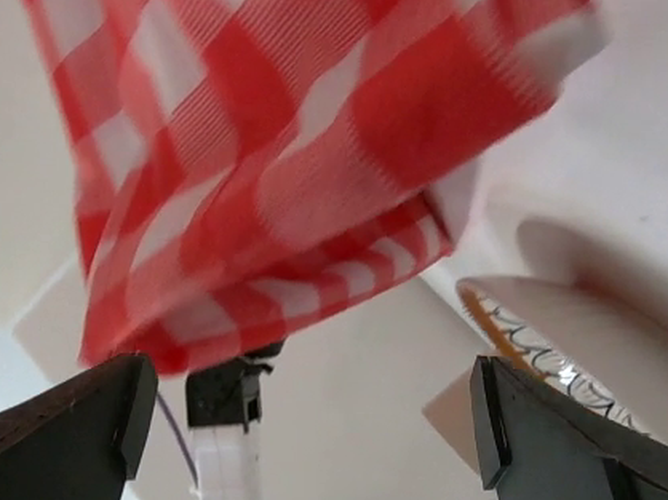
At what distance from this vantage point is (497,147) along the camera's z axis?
24.4 centimetres

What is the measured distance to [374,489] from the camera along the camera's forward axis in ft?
2.90

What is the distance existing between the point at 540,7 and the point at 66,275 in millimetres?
1045

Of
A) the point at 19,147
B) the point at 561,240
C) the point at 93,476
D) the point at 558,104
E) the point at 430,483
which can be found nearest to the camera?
the point at 93,476

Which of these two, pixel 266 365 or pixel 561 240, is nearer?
pixel 561 240

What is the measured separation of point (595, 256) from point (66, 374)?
0.95 metres

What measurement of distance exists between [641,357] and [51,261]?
93.6 centimetres

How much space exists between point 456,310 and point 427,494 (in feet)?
0.87

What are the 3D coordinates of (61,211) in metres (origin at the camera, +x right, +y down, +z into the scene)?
(-0.396, -0.055, 0.913)

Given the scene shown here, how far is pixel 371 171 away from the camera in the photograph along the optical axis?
13.0 centimetres

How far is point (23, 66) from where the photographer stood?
2.292 ft

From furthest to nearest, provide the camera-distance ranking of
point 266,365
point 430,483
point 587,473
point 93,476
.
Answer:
point 430,483, point 266,365, point 93,476, point 587,473

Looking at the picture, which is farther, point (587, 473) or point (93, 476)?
point (93, 476)

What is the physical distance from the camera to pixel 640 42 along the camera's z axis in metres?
0.13

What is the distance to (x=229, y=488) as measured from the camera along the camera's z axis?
0.58m

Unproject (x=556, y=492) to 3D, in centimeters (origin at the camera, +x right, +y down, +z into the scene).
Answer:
(3.5, 3.8, 9.6)

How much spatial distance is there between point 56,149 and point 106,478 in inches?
31.01

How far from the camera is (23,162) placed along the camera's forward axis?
0.80 m

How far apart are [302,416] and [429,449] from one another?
192 millimetres

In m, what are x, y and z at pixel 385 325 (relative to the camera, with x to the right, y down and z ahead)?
(0.077, 0.112, 0.928)

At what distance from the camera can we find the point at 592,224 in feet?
0.73

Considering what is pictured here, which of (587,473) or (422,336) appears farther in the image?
(422,336)

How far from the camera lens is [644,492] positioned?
7.0 centimetres
